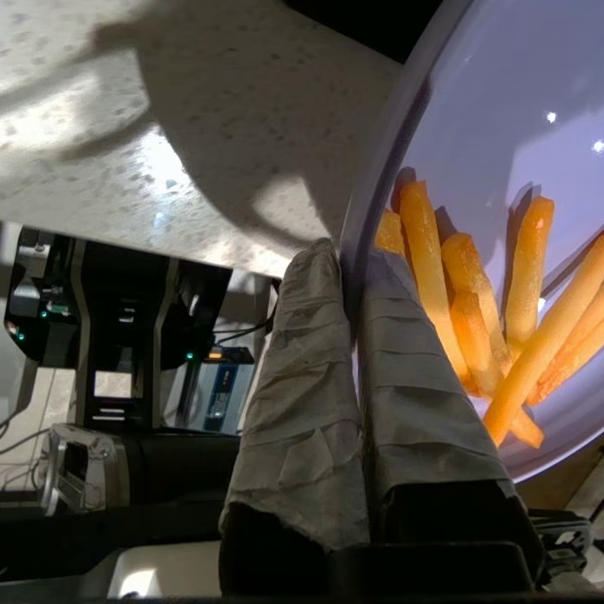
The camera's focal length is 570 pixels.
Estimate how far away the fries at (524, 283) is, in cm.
17.2
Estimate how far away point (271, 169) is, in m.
0.219
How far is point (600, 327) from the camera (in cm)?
19.2
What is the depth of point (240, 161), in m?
0.213
